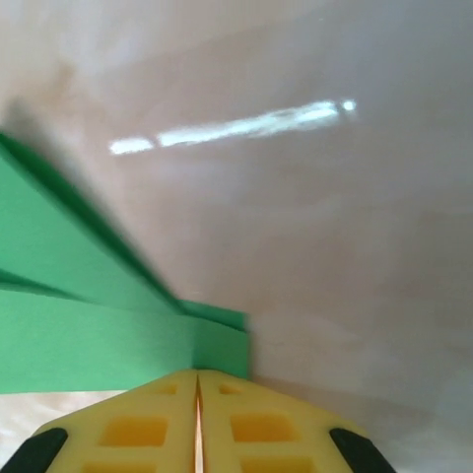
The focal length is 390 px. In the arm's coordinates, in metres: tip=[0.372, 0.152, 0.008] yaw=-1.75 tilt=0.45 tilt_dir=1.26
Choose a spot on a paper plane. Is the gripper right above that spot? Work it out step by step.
Paper plane: pixel (52, 297)
Going straight down, the gripper lands at: (202, 385)
Gap right in the image ≈ -0.041 m
Gap up in the image ≈ 0.017 m
Image right, in the arm's axes = (cos(yaw), sin(yaw)) = (cos(-1.75), sin(-1.75)) = (-0.178, -0.984)
Image up, in the arm's axes = (-sin(yaw), cos(yaw)) = (0.984, -0.178)
Move = gap right × image right + gap up × image up = -0.041 × (-0.178, -0.984) + 0.017 × (0.984, -0.178) = (0.024, 0.037) m
New position = tip + move = (0.372, 0.152) + (0.024, 0.037) = (0.396, 0.189) m
Distance to move = √(0.024² + 0.037²) = 0.044 m
Lined up (within 0.02 m)? 0.044 ≥ 0.02, so no
